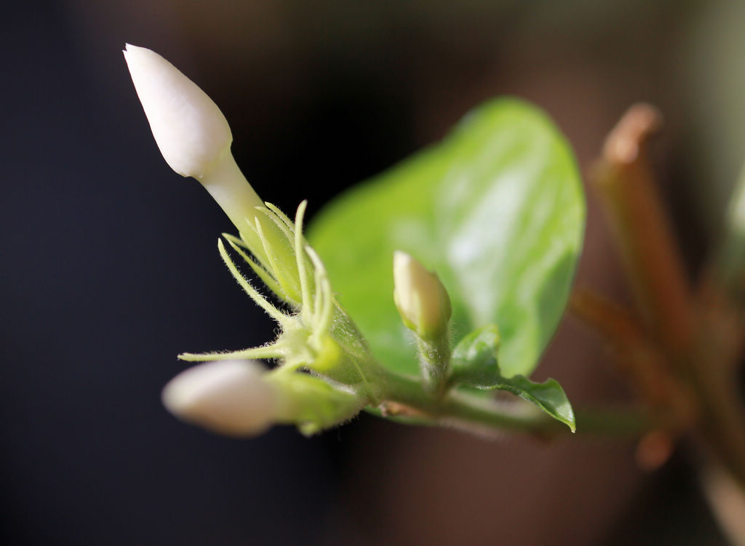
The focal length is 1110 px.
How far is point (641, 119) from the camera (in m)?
0.139
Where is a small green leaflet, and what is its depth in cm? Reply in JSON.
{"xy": [489, 378], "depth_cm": 10.7}
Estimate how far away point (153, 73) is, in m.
0.102
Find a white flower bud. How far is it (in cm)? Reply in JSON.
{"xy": [192, 134], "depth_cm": 10.5}
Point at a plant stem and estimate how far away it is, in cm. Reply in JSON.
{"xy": [498, 414], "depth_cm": 12.2}
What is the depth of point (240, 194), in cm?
11.0
